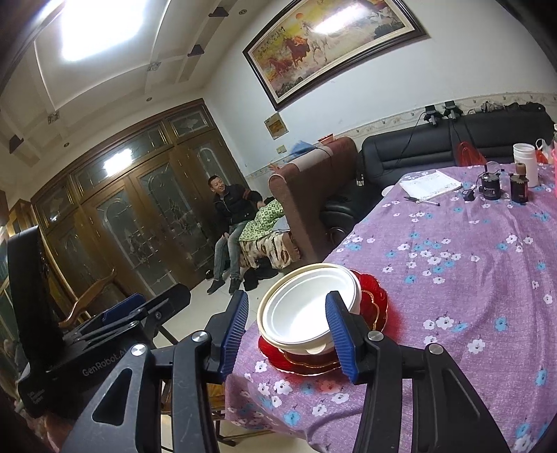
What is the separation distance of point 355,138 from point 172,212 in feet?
8.314

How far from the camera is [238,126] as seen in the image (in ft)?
9.356

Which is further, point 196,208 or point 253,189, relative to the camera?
point 253,189

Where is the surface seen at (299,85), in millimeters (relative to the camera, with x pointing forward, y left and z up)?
(1830, -161, 1615)

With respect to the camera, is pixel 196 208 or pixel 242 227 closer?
pixel 242 227

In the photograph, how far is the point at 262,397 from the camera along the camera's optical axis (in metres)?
0.259

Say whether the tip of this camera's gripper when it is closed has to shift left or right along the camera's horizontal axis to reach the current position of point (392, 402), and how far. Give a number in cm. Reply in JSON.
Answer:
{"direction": "right", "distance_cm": 3.2}

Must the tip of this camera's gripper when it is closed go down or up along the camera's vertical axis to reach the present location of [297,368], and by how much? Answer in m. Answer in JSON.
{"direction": "down", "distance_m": 0.125}

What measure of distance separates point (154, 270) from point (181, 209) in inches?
37.50

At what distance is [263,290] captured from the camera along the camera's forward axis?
2013mm

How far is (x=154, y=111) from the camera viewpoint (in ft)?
7.888

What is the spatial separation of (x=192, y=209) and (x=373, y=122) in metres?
2.605

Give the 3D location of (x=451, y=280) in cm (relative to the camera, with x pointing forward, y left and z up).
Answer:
(26.4, -26.9, -6.5)

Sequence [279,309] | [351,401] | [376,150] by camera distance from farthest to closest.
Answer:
[376,150] > [279,309] > [351,401]

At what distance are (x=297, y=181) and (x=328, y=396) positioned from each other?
54.06 inches

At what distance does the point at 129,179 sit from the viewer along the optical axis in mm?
2320

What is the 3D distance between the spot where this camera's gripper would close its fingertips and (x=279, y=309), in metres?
0.181

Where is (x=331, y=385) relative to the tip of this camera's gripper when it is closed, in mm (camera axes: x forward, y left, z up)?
(89, -57, -144)

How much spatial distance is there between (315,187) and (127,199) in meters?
2.513

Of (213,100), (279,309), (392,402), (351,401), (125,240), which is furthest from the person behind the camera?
(213,100)

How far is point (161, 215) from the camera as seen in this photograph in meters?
2.658

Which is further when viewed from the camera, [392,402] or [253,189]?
[253,189]

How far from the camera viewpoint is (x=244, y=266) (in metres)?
2.583

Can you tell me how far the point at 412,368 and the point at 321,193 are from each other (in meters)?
1.584

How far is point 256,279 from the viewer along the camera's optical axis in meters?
2.173

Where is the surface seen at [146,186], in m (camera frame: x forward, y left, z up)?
(2.492, 1.928, 0.747)

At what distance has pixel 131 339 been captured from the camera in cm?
9.2
